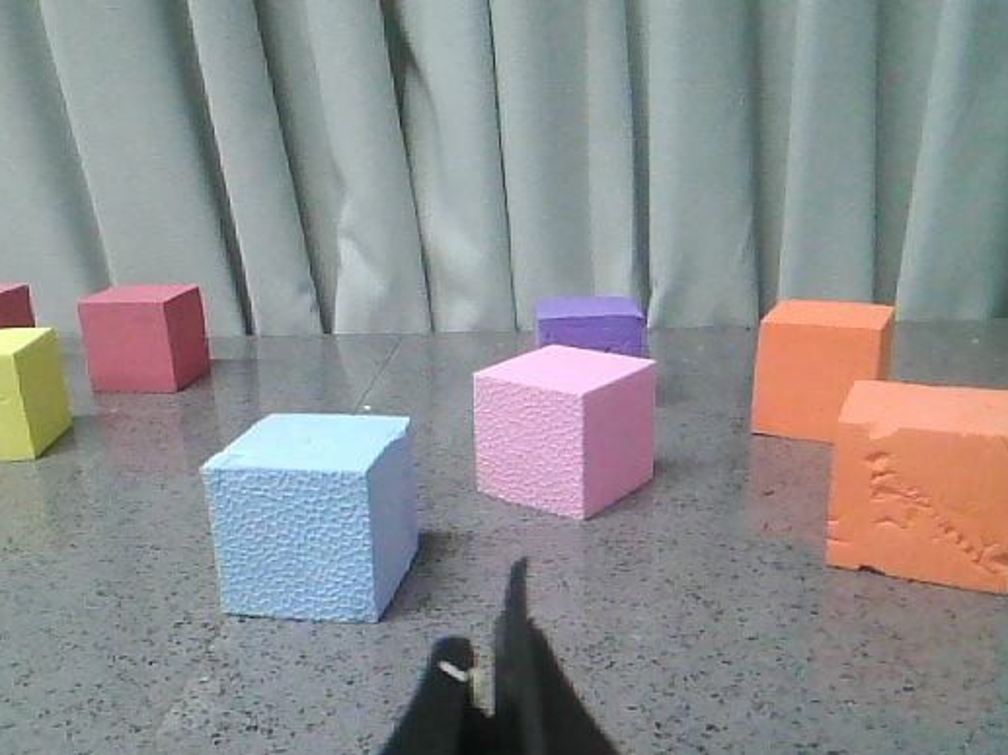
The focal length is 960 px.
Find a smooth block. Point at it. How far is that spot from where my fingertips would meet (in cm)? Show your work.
Where the fingertips would meet: at (498, 709), depth ≈ 11.7 cm
Smooth block: at (564, 414), depth ≈ 41.0 cm
Forward = object depth - fingertip depth = 41.0 - 11.7 = 29.3 cm
Right of the fingertips ≈ 3.6 cm
Down from the fingertips ≈ -4.5 cm
Total distance = √(forward² + right² + down²) = √(29.3² + 3.6² + (-4.5)²) = 29.9 cm
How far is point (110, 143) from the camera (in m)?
0.73
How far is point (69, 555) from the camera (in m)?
0.41
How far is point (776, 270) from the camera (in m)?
0.76
